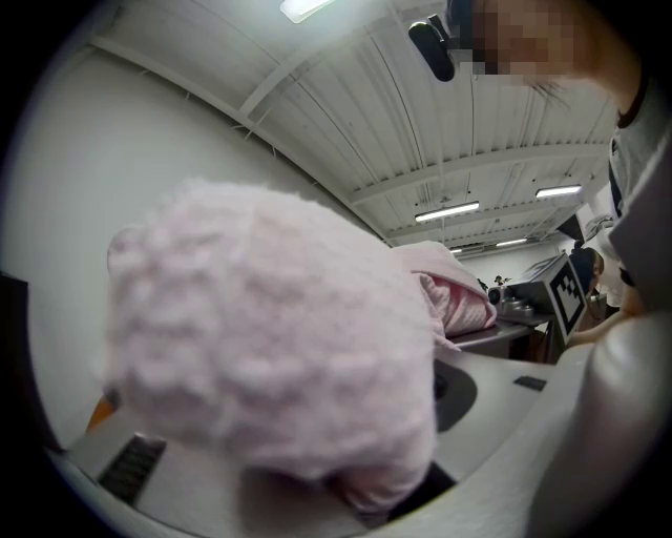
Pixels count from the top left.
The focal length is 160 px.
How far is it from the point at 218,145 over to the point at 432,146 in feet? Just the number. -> 8
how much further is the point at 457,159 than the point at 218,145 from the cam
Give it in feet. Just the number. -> 2
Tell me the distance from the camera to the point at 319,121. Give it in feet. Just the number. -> 4
